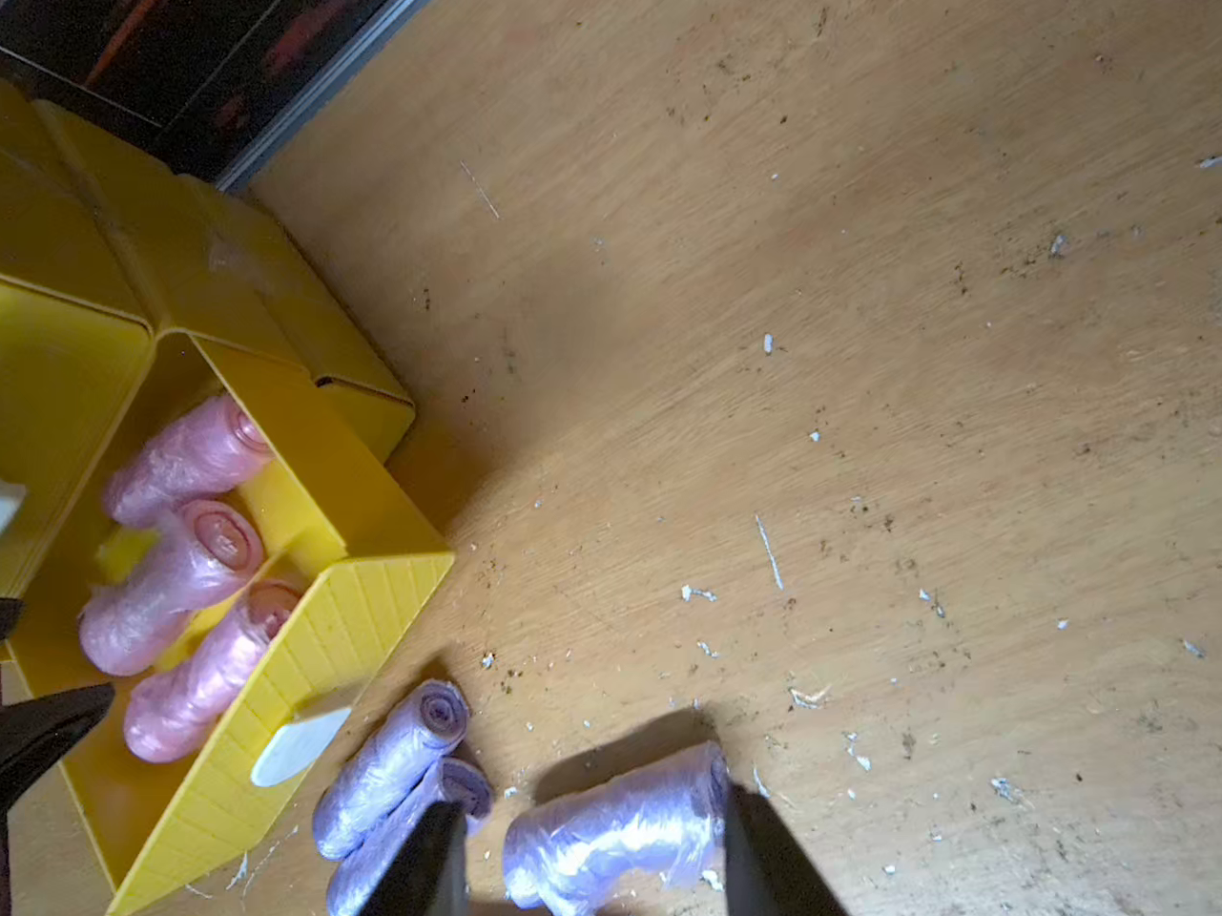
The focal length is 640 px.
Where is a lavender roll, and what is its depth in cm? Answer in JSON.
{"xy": [417, 737], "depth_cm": 31.9}
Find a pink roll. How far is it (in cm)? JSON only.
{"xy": [200, 561], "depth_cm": 28.3}
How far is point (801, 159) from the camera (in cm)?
29.2
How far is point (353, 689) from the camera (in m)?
0.281
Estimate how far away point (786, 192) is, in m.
0.294
